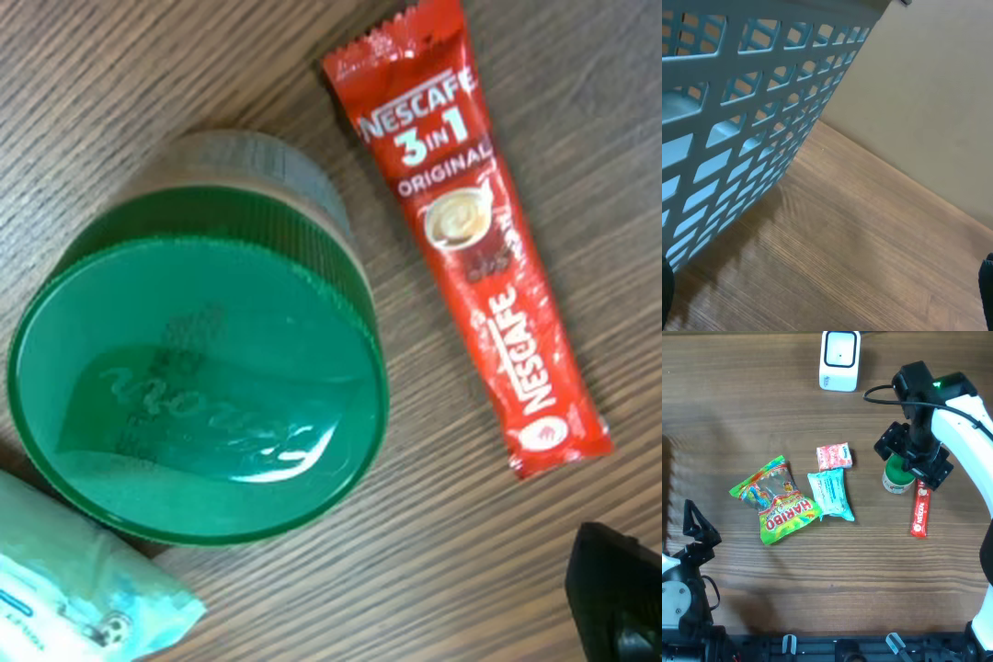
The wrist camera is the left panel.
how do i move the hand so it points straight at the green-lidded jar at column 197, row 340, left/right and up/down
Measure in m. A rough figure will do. Left by 0.01 m, then up by 0.03 m.
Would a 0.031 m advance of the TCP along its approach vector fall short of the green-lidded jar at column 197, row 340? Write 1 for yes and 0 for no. 0
